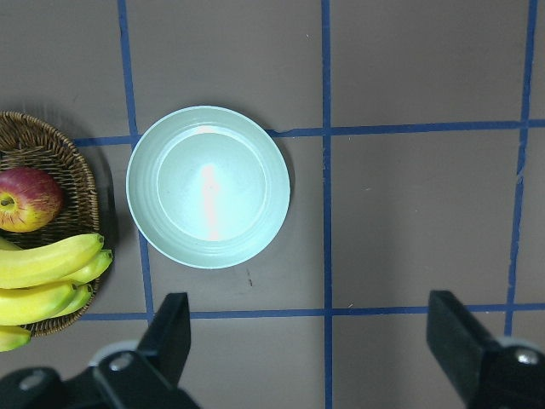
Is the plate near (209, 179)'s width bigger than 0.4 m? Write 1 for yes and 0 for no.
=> 0
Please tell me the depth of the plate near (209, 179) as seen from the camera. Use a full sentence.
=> The distance between the lens and the plate near (209, 179) is 495 mm.
